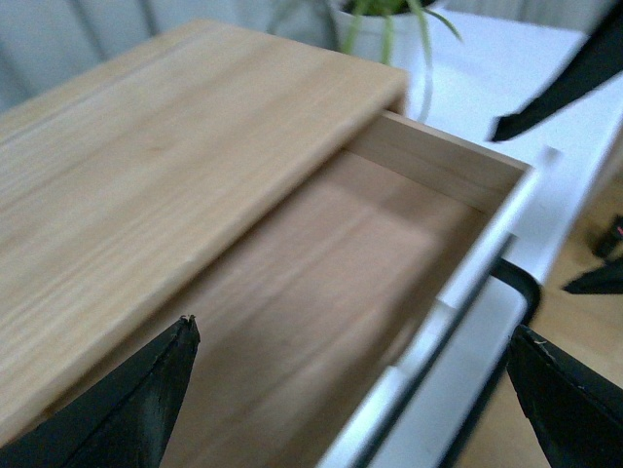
Operator: Depth of point <31, 341> from the viewer?
A. 0.64 metres
B. 0.18 metres
C. 0.34 metres
Robot: B. 0.18 metres
Operator: Which object, point <304, 384> or point <164, 369>, has more distance to the camera?
A. point <164, 369>
B. point <304, 384>
Robot: B. point <304, 384>
Operator: How far is point <31, 341> located from point <59, 152>?
A. 0.28 metres
B. 0.16 metres
Robot: B. 0.16 metres
Operator: point <131, 295> further than 0.24 metres from cam
A. Yes
B. No
Robot: B. No
Operator: Estimate the camera's range to point <356, 416>.
A. 0.10 metres
B. 0.04 metres
C. 0.06 metres
D. 0.16 metres
Robot: D. 0.16 metres
